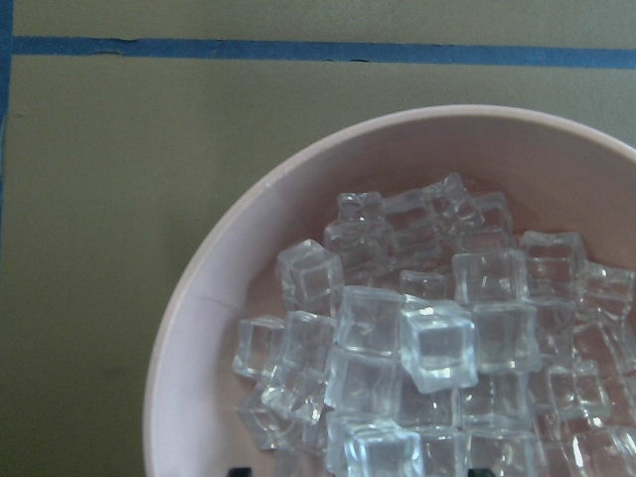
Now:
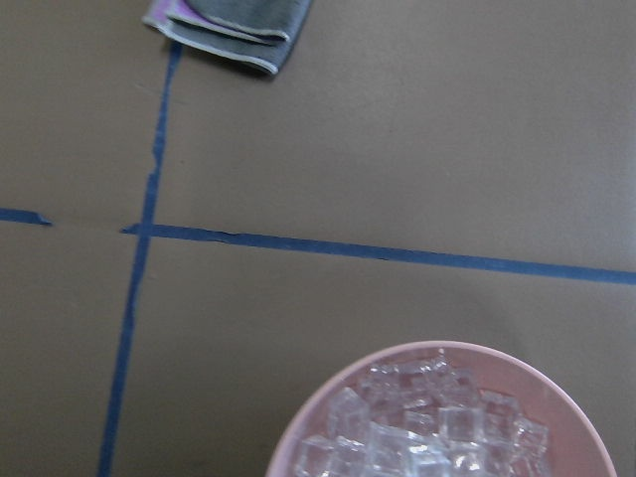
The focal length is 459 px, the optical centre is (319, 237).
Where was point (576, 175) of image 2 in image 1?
out of view
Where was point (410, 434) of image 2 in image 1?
[408, 298]
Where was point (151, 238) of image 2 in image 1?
[13, 58]
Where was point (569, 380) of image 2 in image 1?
out of view
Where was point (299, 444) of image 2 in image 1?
[236, 326]
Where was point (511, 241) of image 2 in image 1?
[555, 19]
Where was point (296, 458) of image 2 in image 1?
[233, 348]
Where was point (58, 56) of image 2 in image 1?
out of view
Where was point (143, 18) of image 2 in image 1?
out of view
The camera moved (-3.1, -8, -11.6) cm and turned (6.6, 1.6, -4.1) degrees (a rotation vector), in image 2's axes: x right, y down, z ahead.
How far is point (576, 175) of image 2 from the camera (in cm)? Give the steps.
Same point in image 1: out of view, so can't triangulate
Depth by eye ≈ 37.7 cm
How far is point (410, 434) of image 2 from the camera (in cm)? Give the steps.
Same point in image 1: (408, 298)
Lens distortion: small
Corrected for the turn = (408, 298) rotated by (-6.6, -1.6, 4.1) degrees = (390, 358)
Shift in y = 358 − 434 = -76 px
Pixels from centre = 358 − 237 = 121 px
Depth = (focal length × move down − pixels from centre × move ahead) / shift = (459 × (-8) − 121 × (-11.6)) / (-76) = (-3672 − (-1403.6)) / (-76) = -2268.4 / (-76) = 29.8 cm
